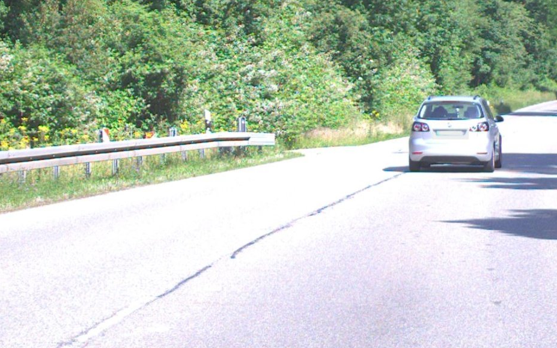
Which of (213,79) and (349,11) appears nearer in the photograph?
(213,79)

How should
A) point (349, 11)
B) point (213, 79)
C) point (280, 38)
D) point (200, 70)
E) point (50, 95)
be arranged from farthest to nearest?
point (349, 11)
point (280, 38)
point (213, 79)
point (200, 70)
point (50, 95)

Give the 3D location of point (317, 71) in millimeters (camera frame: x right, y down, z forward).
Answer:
(1241, -3210, 65177)

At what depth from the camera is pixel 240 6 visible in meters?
66.1

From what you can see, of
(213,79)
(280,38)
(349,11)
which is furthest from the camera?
(349,11)

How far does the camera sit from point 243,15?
66.6 metres

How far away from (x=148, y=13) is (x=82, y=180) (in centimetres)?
2618

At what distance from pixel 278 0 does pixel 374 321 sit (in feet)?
173

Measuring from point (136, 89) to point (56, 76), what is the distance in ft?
18.3

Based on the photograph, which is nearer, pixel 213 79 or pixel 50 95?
pixel 50 95

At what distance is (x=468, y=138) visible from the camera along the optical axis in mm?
40344

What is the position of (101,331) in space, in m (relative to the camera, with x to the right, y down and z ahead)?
(-1.13, 1.00, 13.18)

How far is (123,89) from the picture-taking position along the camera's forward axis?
5425cm

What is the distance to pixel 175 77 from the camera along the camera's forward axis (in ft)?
183

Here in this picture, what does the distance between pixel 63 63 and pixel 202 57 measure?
828cm

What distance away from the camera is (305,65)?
65.2m

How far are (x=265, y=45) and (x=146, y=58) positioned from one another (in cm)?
1163

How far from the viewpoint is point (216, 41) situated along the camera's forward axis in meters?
64.3

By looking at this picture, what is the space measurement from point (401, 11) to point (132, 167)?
1709 inches

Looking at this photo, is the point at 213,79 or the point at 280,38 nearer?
the point at 213,79

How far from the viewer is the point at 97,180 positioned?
31.0 metres

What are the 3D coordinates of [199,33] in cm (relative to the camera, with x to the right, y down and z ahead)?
(-216, -384, 5677)

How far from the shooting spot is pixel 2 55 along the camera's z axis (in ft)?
153
